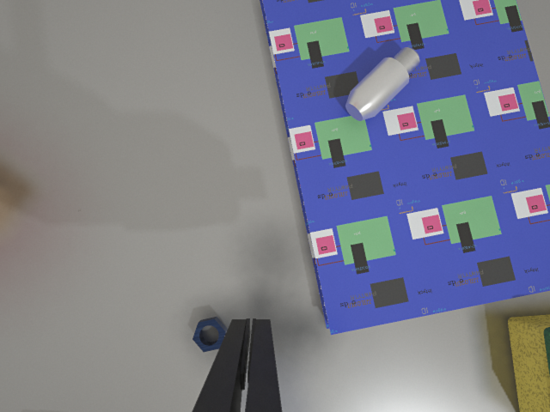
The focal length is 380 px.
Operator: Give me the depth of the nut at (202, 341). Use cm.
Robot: About 21.1 centimetres from the camera.
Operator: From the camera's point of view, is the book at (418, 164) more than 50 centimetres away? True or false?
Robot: False.
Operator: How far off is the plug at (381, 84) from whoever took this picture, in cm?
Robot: It's 19.8 centimetres away.
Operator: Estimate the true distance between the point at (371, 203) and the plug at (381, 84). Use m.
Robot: Looks like 0.063 metres.
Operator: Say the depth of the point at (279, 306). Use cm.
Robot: It's 21.9 centimetres away.
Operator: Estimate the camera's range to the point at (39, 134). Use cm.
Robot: 23.0 centimetres.
